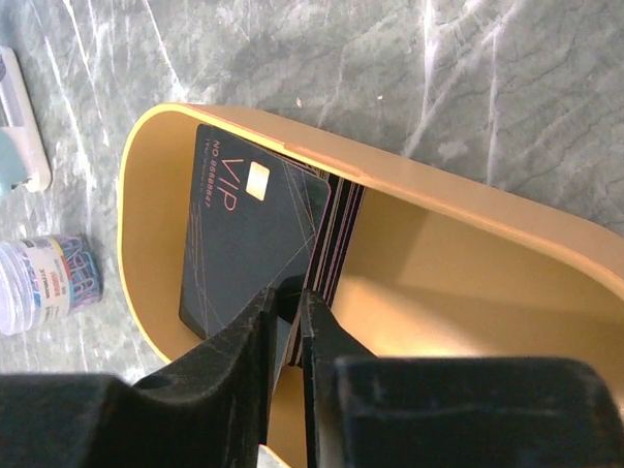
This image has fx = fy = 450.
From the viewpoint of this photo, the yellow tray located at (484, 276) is 134 millimetres away.
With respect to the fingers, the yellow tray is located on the right.
